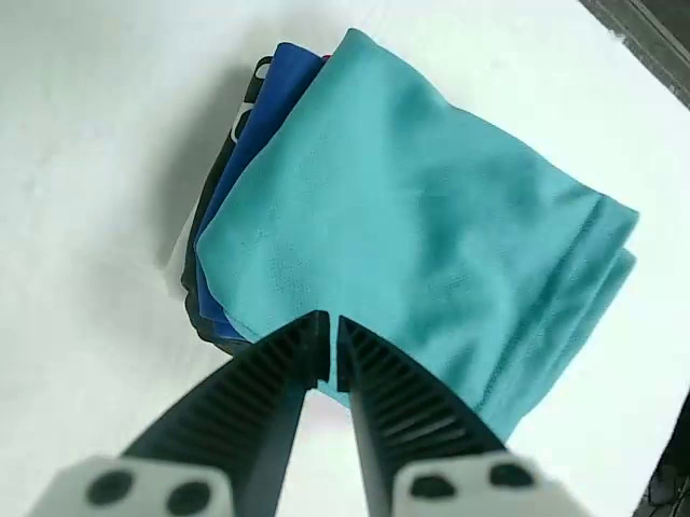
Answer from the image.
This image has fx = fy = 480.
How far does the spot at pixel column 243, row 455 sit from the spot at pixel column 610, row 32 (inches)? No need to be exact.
15 in

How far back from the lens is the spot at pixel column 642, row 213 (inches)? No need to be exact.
15 in

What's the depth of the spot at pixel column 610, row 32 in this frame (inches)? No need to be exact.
14 in

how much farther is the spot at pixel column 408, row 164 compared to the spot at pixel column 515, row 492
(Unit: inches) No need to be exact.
6 in

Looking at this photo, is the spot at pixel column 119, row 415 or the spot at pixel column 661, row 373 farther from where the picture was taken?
The spot at pixel column 661, row 373

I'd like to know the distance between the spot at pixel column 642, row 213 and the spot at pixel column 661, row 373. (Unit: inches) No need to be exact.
5 in

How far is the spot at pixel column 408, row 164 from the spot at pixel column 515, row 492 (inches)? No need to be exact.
7 in

